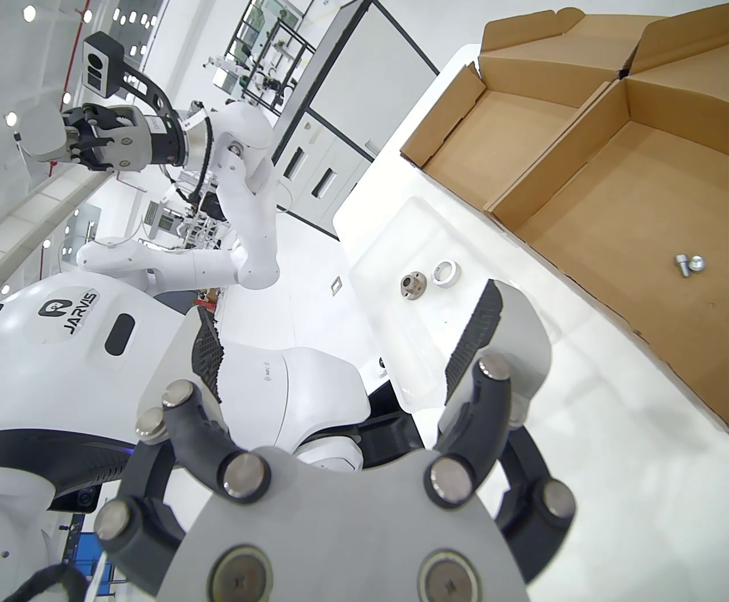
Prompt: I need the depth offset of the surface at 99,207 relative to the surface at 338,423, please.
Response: 483.7 cm.

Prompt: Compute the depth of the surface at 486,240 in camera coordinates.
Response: 43.4 cm.

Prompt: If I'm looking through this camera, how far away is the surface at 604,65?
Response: 29.8 cm.

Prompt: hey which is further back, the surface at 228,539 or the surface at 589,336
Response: The surface at 589,336.

